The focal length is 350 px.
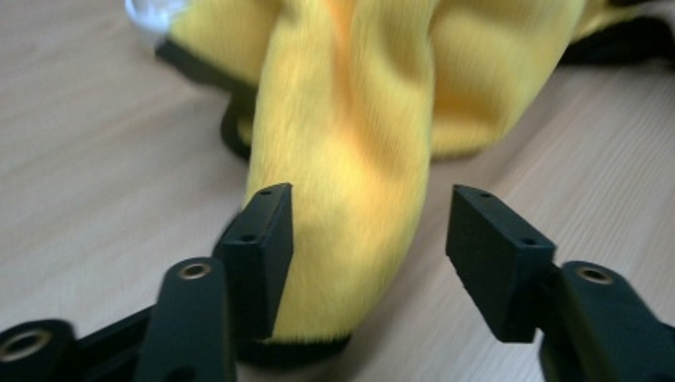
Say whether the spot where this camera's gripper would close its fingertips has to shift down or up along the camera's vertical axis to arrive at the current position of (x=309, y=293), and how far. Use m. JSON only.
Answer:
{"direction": "down", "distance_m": 0.027}

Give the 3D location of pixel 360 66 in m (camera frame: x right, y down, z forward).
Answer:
(0.009, -0.052, 0.144)

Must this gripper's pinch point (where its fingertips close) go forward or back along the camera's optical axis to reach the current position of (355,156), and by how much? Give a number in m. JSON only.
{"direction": "forward", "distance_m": 0.031}

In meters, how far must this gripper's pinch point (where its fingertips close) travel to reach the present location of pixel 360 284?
0.031

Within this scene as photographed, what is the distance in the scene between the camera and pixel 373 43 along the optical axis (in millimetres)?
142

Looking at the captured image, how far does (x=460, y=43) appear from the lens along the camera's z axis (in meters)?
0.173

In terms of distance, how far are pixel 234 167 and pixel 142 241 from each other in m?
0.055

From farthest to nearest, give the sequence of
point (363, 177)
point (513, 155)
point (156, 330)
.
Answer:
point (513, 155) > point (363, 177) > point (156, 330)

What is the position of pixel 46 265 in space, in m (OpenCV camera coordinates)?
(-0.120, 0.030, 0.141)

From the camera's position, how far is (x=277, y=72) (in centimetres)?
13.9

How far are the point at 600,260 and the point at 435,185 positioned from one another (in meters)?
0.086

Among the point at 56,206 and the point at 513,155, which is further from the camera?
the point at 513,155

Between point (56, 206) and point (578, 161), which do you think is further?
point (578, 161)

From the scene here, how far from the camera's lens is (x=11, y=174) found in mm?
166

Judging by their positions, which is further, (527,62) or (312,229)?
(527,62)

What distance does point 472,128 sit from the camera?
0.198m

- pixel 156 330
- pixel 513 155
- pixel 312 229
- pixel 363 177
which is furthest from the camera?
pixel 513 155

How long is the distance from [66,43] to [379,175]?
24.0 centimetres

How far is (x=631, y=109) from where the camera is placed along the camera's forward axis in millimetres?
243

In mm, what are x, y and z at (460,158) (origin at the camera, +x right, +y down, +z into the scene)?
(71, -19, 199)

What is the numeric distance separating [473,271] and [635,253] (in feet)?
0.464

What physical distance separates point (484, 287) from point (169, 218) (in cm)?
13.7

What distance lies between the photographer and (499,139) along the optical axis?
0.205 m

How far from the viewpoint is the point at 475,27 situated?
0.171m

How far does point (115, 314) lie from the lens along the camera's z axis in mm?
132

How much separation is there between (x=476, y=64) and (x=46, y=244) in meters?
0.217

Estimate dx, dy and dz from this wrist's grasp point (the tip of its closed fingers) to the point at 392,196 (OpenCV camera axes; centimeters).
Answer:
(1.2, -0.5, 2.5)
